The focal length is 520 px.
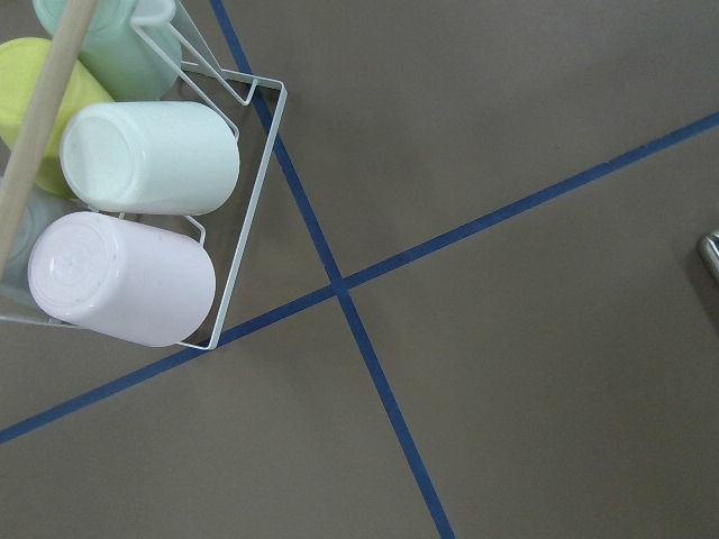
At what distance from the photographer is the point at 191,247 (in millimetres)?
328

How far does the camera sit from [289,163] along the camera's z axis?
17.10 inches

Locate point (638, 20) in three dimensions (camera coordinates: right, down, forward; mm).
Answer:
(229, -208, 428)

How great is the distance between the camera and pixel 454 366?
0.399 metres

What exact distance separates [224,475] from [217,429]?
3.5cm

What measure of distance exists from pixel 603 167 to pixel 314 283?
0.247 meters

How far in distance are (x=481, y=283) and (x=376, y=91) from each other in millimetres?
182

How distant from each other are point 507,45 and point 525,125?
2.81 inches

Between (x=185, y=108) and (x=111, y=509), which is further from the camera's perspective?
(x=111, y=509)

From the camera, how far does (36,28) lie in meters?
0.472

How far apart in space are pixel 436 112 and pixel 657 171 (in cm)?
17.9

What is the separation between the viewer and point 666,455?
0.377m

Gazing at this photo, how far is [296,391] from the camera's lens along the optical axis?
0.406 m

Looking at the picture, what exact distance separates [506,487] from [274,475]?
17.3cm

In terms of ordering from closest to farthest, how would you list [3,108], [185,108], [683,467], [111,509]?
1. [3,108]
2. [185,108]
3. [683,467]
4. [111,509]

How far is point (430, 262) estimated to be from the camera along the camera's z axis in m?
0.412

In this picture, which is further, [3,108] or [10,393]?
[10,393]

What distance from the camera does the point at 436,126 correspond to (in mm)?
429

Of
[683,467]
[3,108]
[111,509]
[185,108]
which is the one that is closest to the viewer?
[3,108]

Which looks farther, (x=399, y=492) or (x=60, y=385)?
(x=60, y=385)

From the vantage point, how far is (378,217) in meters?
0.421

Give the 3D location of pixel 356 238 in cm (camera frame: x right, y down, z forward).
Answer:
(-0.3, -2.7, 42.0)

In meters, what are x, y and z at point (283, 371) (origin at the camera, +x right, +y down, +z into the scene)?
(-0.060, 0.077, 0.409)
